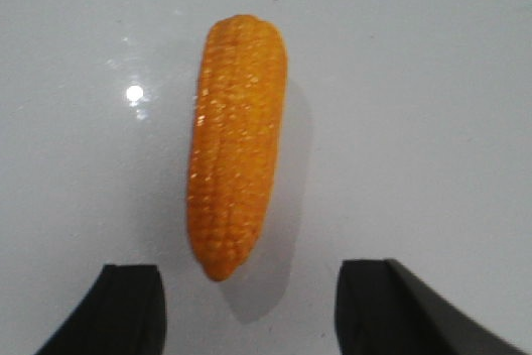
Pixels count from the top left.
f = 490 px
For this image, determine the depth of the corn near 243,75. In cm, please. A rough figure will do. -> 24
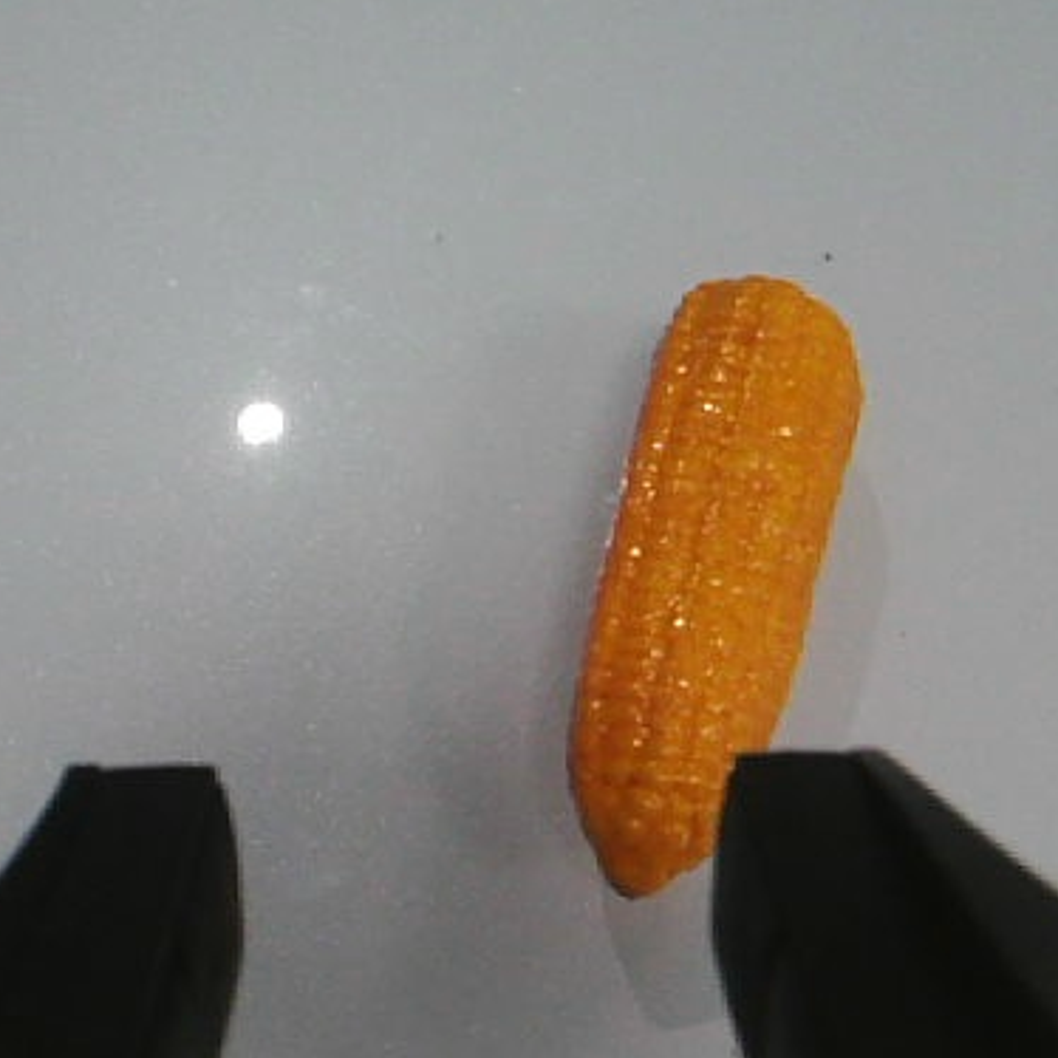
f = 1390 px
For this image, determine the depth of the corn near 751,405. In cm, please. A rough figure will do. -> 28
